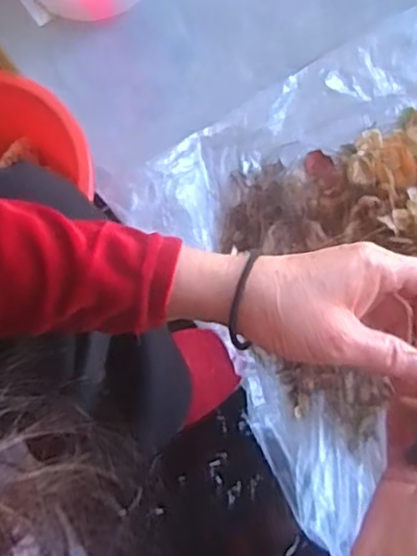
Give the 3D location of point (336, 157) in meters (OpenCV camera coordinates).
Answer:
(0.181, -0.171, 0.893)

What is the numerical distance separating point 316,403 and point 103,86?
1.874ft

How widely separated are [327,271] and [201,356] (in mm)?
493

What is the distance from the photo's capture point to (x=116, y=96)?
1.001 meters

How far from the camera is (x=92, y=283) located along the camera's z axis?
345 millimetres

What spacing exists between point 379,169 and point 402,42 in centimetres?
21.9

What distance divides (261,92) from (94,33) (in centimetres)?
31.6

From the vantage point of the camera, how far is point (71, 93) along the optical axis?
3.327 ft

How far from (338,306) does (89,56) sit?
2.694 ft

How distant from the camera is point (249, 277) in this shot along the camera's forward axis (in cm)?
34.5

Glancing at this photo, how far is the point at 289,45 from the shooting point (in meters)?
0.988

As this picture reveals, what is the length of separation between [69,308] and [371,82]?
2.296ft

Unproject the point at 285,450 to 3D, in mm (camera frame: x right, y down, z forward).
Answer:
(92, 190, 788)

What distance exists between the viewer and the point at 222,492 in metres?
0.826

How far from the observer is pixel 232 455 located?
2.726 feet

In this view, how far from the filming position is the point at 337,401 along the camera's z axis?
794 mm

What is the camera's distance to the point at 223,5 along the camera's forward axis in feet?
3.373

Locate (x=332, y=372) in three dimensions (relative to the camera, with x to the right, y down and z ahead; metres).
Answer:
(0.151, 0.108, 0.803)
